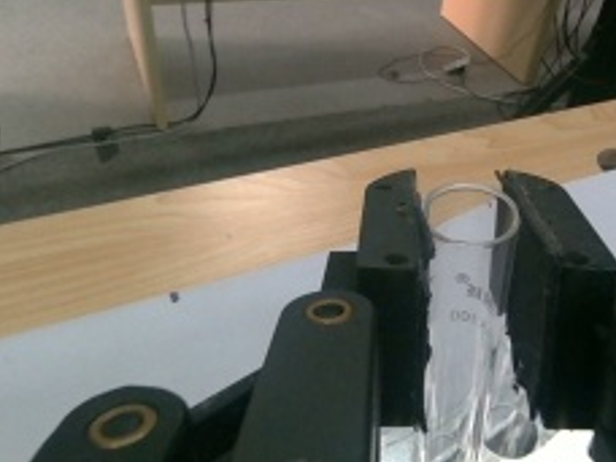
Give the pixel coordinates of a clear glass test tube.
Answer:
(466, 295)

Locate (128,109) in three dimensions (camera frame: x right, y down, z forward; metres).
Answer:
(-0.479, -0.332, 1.679)

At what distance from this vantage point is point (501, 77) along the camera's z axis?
1888 mm

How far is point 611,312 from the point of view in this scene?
75 mm

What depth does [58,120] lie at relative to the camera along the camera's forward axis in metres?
1.63

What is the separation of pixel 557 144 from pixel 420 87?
1437mm

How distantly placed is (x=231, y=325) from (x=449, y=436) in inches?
7.88

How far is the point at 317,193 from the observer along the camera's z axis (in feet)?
1.29

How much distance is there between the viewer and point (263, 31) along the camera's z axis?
2063 millimetres

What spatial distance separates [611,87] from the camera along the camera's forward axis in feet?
4.56

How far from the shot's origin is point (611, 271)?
0.07 m

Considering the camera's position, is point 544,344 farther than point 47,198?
No

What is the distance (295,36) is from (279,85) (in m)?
0.35

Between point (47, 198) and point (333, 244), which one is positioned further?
point (47, 198)

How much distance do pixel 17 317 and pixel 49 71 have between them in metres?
1.69

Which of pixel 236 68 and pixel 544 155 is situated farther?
pixel 236 68

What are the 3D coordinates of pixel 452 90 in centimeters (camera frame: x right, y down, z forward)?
(46.1, -44.8, 181.2)

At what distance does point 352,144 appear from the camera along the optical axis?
1583mm
